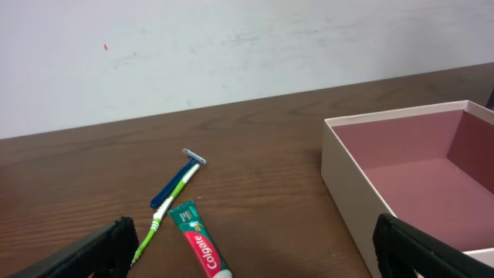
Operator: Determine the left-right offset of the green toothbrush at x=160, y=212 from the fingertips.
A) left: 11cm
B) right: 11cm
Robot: A
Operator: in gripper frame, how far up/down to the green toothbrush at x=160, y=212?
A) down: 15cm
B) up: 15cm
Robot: A
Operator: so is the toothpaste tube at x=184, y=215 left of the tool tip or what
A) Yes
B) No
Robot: A
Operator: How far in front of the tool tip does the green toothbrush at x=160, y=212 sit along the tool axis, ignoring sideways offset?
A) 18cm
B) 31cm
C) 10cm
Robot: A
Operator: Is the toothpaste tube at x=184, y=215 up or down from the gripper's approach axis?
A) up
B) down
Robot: B
